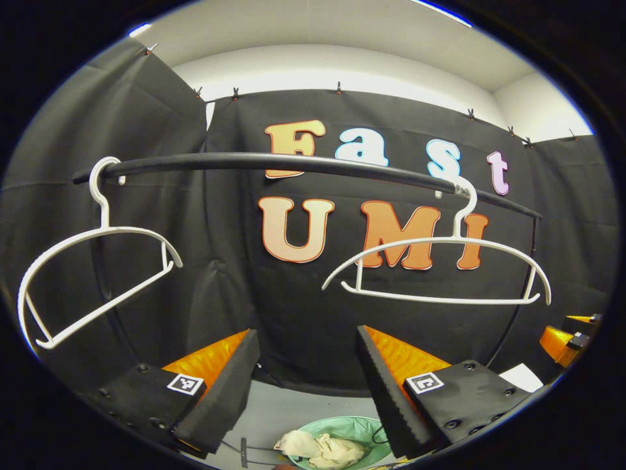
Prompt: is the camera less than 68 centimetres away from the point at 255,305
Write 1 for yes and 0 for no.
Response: 0

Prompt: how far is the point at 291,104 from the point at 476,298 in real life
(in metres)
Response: About 1.600 metres.

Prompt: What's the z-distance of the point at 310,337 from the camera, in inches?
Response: About 39.7 inches.

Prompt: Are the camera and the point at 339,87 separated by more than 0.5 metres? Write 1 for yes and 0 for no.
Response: 1

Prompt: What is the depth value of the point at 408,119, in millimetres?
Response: About 845 millimetres.

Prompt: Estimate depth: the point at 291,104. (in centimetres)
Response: About 90.8 centimetres.

